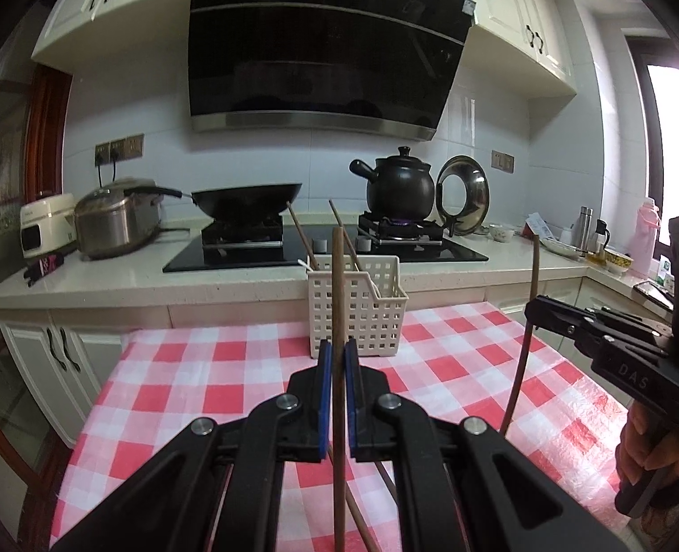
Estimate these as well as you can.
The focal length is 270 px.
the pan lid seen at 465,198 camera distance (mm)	922
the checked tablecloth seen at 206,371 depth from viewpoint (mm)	367
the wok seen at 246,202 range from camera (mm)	603
